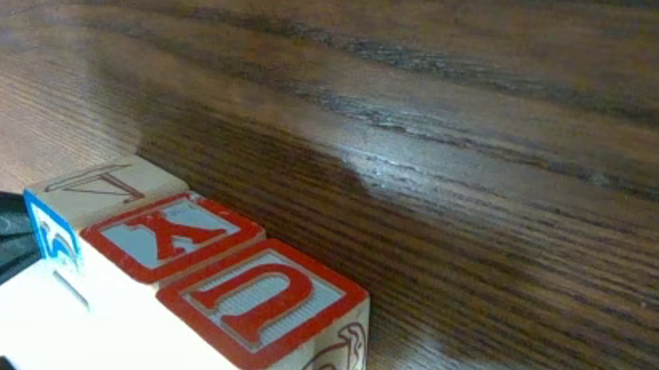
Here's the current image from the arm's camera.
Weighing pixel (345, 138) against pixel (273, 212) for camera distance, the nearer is pixel (345, 138).
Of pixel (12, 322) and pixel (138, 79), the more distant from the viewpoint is pixel (12, 322).
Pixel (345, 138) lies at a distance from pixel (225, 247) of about 3.7 cm.
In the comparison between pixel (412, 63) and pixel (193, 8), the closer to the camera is pixel (412, 63).
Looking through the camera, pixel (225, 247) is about 11.0 cm away.
